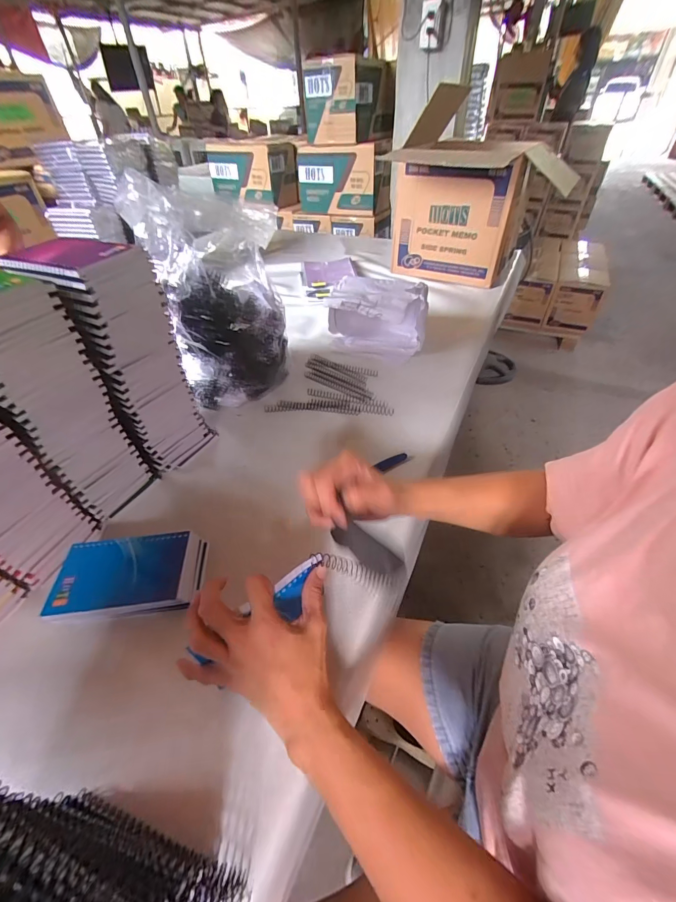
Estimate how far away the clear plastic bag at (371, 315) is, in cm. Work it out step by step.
Opposite edges: (328, 313), (427, 313)
True size: about 21.2 cm
Size in the image = 427 - 328 = 99 px
Focal length: about 360 px
Depth = focal length * true size / size in the image = 360 * 21.2 / 99 = 77.1 cm
